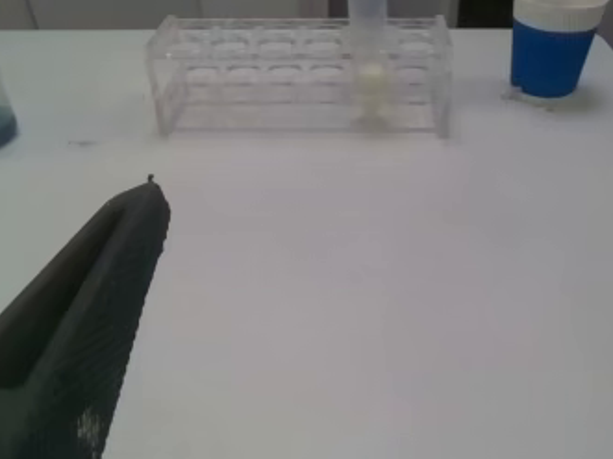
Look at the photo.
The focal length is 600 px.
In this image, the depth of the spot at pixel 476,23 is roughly 2428mm.
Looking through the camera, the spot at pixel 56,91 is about 585mm away.
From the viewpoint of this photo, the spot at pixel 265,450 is 277mm away.
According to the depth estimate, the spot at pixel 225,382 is 308mm from the camera.
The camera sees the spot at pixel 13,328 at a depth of 87mm.
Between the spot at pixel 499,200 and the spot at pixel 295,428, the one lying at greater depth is the spot at pixel 499,200.
